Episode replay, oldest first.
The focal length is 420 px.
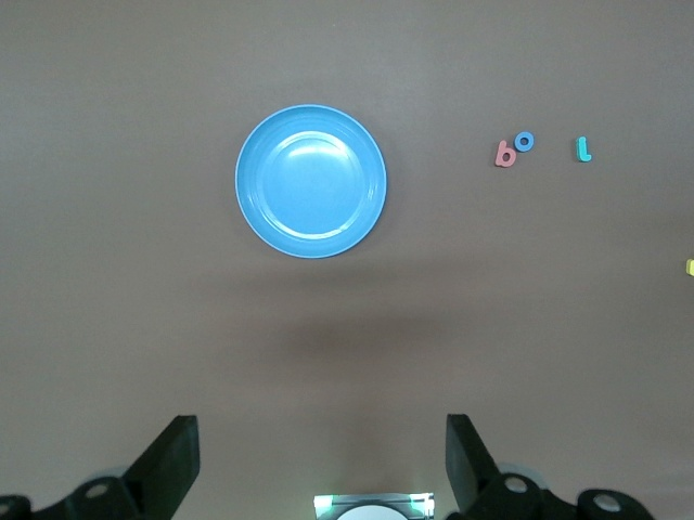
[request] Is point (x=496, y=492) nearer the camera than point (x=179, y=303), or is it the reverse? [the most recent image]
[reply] Point (x=496, y=492)
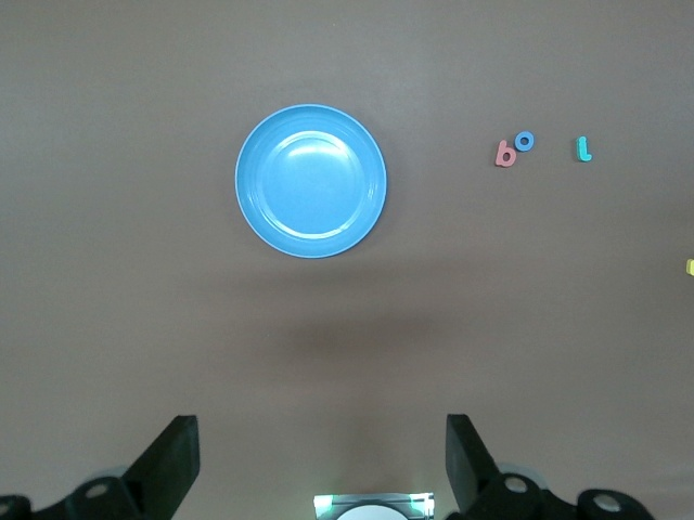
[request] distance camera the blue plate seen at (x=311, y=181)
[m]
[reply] About 0.565 metres
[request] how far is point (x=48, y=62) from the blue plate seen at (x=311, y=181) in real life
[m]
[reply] About 0.372 metres
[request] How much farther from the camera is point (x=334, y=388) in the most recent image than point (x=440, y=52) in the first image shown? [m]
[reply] 0.104 metres
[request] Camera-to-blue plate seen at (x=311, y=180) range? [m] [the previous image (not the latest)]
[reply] About 0.565 metres
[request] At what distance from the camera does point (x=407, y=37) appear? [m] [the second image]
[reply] About 0.529 metres
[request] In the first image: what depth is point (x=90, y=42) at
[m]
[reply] About 0.536 metres
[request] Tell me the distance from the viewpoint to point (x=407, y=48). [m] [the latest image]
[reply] About 0.532 metres
